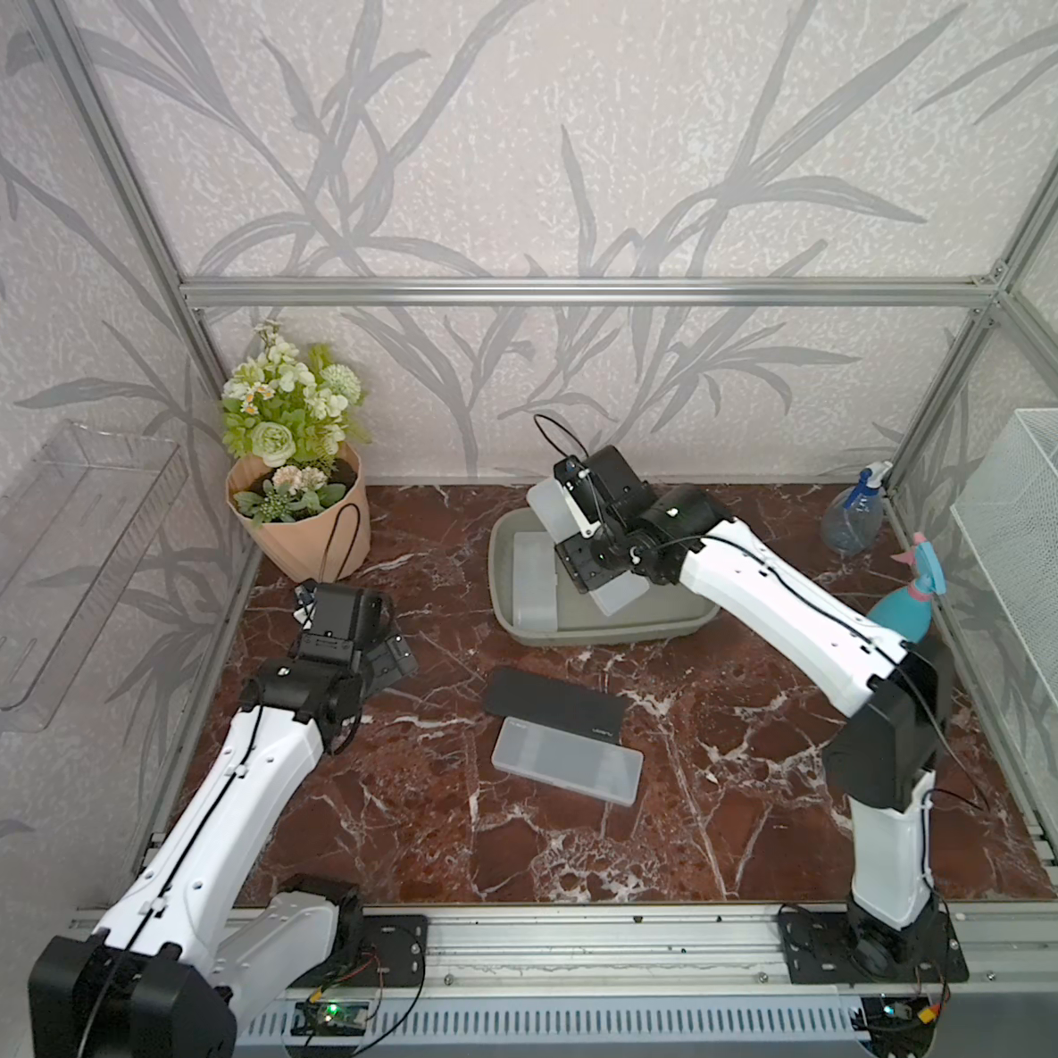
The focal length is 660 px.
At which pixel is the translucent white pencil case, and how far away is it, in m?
(533, 579), 1.066 m
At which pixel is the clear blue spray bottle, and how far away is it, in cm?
(852, 525), 114.9 cm
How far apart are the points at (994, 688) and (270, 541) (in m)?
1.119
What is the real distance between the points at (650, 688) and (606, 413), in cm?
49.0
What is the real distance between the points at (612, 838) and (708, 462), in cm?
70.9
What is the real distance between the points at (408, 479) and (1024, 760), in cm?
109.6
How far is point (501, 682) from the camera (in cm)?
97.3
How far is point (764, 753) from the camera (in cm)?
90.5
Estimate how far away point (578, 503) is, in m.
0.661
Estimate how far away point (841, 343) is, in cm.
106.1
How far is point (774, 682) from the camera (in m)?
0.973
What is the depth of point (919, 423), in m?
1.152
